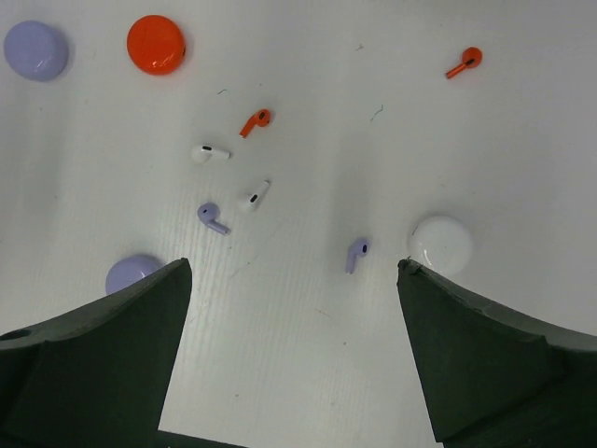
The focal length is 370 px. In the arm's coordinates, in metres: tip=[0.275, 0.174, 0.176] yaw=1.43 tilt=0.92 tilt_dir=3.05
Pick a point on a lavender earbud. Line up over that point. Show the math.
Lavender earbud: at (208, 212)
Where the gripper would land: (307, 249)
Offset right in the picture ≈ -0.084 m
Offset up in the picture ≈ 0.032 m
Picture right, in the arm's axes = (cos(yaw), sin(yaw)) = (cos(1.43), sin(1.43)) = (0.140, 0.990)
Picture up, in the arm's axes = (-sin(yaw), cos(yaw)) = (-0.990, 0.140)
Move = offset right * picture right + offset up * picture up = -0.084 * (0.140, 0.990) + 0.032 * (-0.990, 0.140) = (-0.043, -0.079) m
Goal = tip + move = (0.275, 0.174) + (-0.043, -0.079) = (0.232, 0.095) m
Distance to move = sqrt((-0.043)^2 + (-0.079)^2) = 0.090 m
Already lined up (within 0.02 m)? 0.090 >= 0.02, so no
